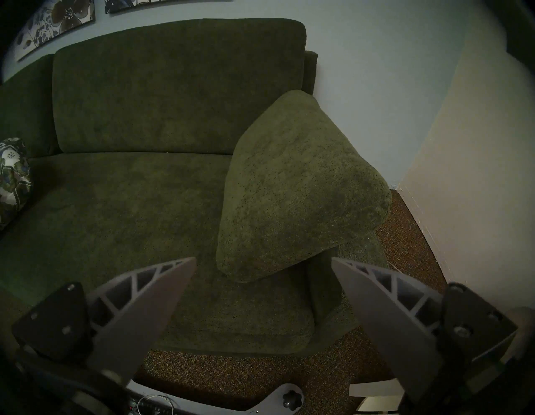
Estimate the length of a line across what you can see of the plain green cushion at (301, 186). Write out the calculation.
True size ≈ 28.9 cm
Endpoints: (216, 261), (351, 144)
Apparent size = √((351 - 216)² + (261 - 144)²) = 179 px
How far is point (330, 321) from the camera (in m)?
0.34
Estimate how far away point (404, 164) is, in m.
1.31
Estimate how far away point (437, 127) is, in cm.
104.8
